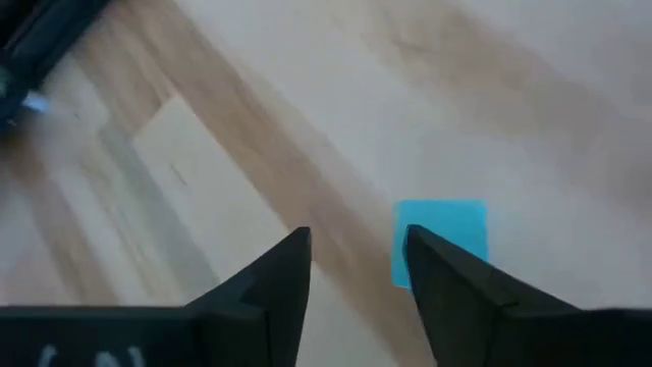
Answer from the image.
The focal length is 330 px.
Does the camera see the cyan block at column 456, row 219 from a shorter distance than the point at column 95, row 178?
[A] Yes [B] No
[A] Yes
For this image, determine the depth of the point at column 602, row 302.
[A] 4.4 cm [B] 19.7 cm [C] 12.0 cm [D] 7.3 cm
[C] 12.0 cm
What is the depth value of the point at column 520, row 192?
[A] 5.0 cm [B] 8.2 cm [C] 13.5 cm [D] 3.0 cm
[C] 13.5 cm
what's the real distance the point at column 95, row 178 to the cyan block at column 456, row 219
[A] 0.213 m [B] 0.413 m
[A] 0.213 m
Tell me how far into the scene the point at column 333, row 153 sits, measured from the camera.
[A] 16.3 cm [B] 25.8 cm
[A] 16.3 cm
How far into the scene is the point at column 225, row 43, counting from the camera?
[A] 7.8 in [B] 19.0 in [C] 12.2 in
[A] 7.8 in
